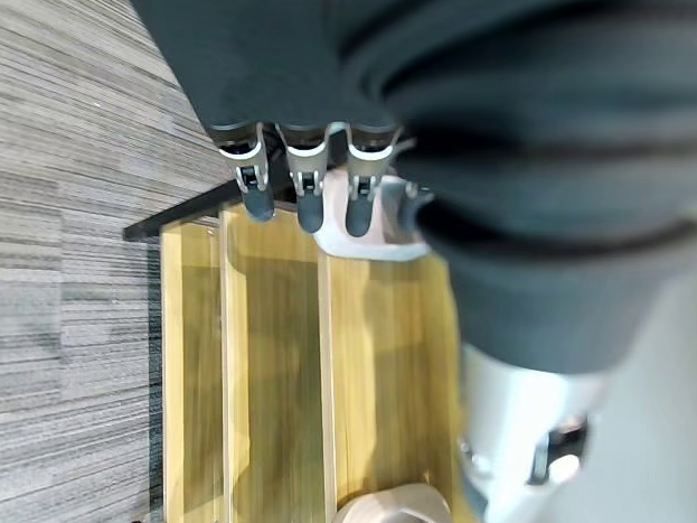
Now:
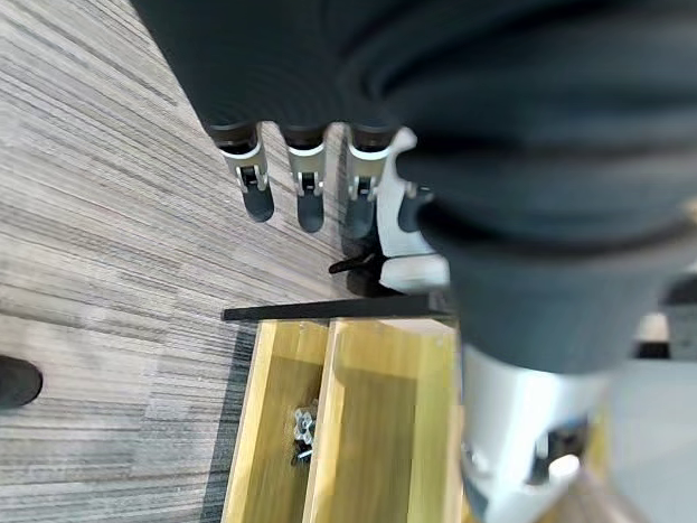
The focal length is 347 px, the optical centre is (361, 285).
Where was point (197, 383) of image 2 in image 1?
[113, 306]
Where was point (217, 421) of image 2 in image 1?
[146, 339]
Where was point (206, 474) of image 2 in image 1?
[146, 387]
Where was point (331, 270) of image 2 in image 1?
hidden
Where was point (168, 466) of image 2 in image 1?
[102, 386]
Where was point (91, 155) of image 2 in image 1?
out of view
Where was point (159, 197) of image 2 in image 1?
[8, 107]
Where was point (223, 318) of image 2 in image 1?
[125, 238]
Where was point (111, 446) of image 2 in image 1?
[31, 376]
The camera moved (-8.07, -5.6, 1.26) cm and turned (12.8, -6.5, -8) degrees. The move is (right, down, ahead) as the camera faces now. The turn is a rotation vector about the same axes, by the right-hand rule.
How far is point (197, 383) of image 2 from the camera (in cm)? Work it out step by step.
Match in image 1: (113, 306)
Lens distortion: small
With the camera's turn undone = (113, 306) rotated by (-12.8, 6.5, 8) degrees = (157, 350)
Shift in x = 157 - 197 = -40 px
Pixels from centre = 157 - 361 = -204 px
Depth = (focal length * move right - pixels from centre * move ahead) / shift = (347 * (-8.07) - (-204) * 1.26) / (-40) = (-2800.29 - (-257.04)) / (-40) = -2543.25 / (-40) = 63.6 cm
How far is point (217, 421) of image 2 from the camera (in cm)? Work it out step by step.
Match in image 1: (146, 339)
Lens distortion: small
With the camera's turn undone = (146, 339) rotated by (-12.8, 6.5, 8) degrees = (177, 388)
Shift in x = 177 - 217 = -40 px
Pixels from centre = 177 - 361 = -184 px
Depth = (focal length * move right - pixels from centre * move ahead) / shift = (347 * (-8.07) - (-184) * 1.26) / (-40) = (-2800.29 - (-231.84)) / (-40) = -2568.45 / (-40) = 64.2 cm
